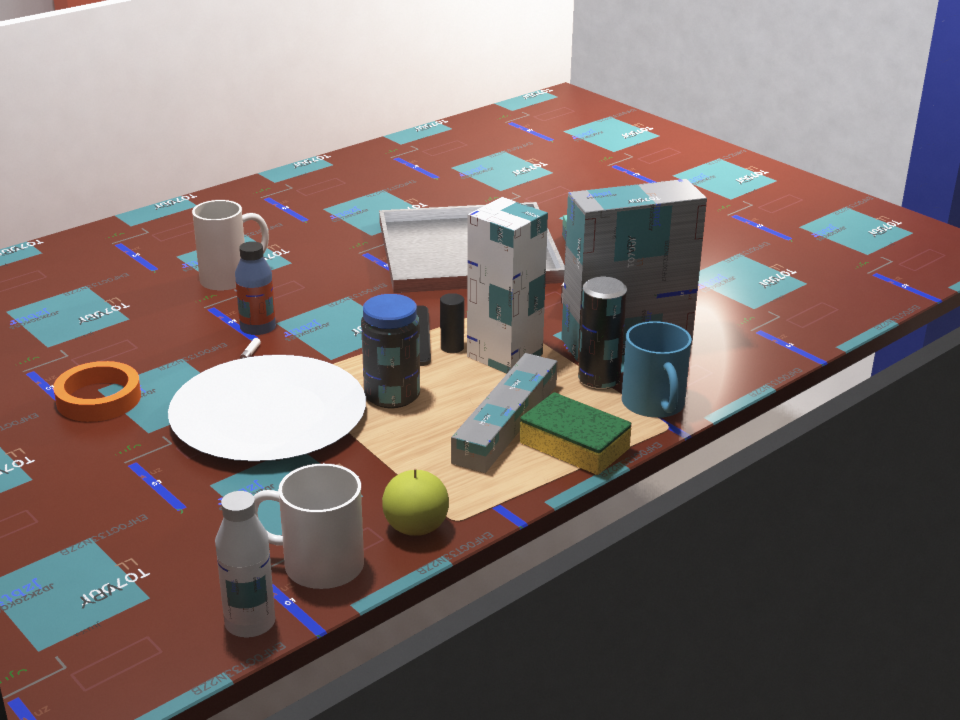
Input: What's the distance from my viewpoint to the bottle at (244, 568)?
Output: 4.1 ft.
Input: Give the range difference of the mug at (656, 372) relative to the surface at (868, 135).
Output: -8.4 ft.
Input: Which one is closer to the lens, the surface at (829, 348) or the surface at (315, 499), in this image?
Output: The surface at (315, 499).
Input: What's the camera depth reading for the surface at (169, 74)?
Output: 6.9 ft.
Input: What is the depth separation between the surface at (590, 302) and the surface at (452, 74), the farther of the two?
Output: 2.8 ft.
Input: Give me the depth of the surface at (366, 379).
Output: 5.4 ft.
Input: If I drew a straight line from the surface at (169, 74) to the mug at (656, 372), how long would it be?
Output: 3.1 ft.
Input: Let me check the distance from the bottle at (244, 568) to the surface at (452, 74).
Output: 4.6 ft.
